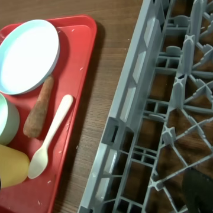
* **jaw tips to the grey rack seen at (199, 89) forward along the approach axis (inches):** 6.3
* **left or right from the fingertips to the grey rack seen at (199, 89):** right
